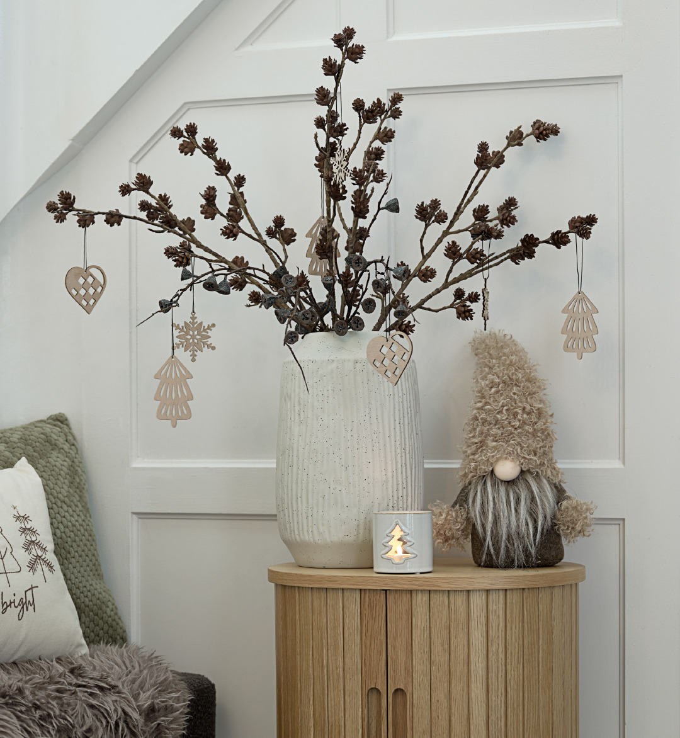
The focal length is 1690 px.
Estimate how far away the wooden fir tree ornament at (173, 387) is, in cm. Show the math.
Edges: (173, 355), (173, 427)
True size ~ 10.5 cm
Size in pixels = 427 - 355 = 72 px
Distance from the camera = focal length * true size / size in pixels = 1690 * 10.5 / 72 = 246.5 cm
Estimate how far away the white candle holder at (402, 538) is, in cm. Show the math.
Edges: (402, 511), (402, 573)
True size ~ 8.5 cm
Size in pixels = 573 - 511 = 62 px
Distance from the camera = focal length * true size / size in pixels = 1690 * 8.5 / 62 = 231.7 cm
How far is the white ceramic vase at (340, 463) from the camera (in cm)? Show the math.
Edges: (349, 330), (349, 567)
True size ~ 33.2 cm
Size in pixels = 567 - 330 = 237 px
Distance from the camera = focal length * true size / size in pixels = 1690 * 33.2 / 237 = 236.7 cm
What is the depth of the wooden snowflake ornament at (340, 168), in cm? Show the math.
Edges: (339, 148), (341, 183)
True size ~ 5.0 cm
Size in pixels = sqrt((341 - 339)**2 + (183 - 148)**2) = 35 px
Distance from the camera = focal length * true size / size in pixels = 1690 * 5.0 / 35 = 241.4 cm
